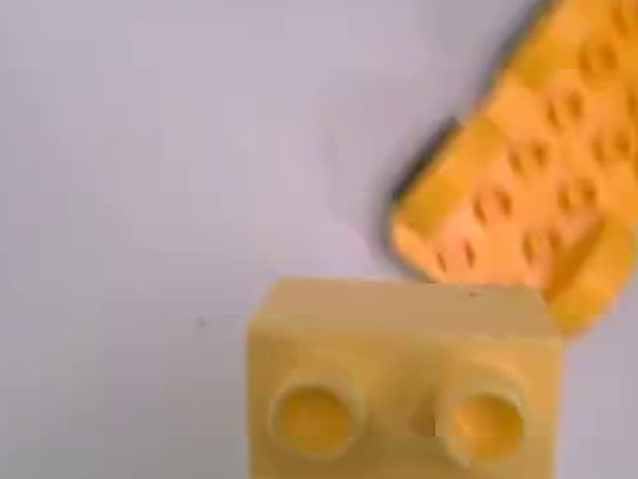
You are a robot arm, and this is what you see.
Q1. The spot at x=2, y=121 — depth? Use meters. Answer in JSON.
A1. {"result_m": 0.201}

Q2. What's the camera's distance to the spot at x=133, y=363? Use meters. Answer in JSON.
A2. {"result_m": 0.197}

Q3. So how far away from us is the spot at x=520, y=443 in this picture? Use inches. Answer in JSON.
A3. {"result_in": 2.9}

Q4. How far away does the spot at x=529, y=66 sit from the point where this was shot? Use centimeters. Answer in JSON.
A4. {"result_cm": 18.2}

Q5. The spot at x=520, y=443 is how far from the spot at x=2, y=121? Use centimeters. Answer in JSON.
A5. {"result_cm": 17.0}

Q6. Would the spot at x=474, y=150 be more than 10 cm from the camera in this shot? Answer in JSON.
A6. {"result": true}

